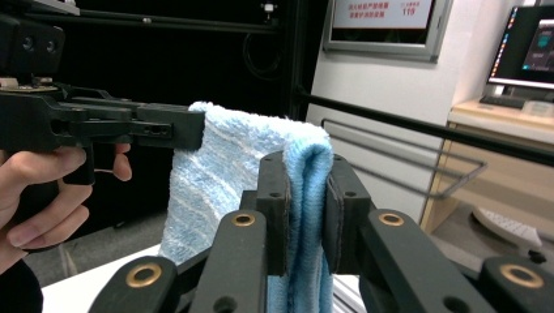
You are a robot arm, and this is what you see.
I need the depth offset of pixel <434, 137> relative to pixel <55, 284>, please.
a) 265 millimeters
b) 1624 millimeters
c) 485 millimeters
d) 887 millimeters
d) 887 millimeters
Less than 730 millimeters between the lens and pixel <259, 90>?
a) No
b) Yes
a) No
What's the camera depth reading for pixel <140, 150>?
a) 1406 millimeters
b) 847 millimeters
a) 1406 millimeters
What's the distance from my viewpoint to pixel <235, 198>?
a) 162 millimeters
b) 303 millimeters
a) 162 millimeters
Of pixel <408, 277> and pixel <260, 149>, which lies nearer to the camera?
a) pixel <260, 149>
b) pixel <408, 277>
b) pixel <408, 277>
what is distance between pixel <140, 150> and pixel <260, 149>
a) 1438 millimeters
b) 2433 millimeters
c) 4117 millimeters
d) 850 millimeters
a) 1438 millimeters
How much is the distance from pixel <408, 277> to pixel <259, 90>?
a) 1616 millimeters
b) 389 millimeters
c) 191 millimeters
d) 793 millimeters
a) 1616 millimeters
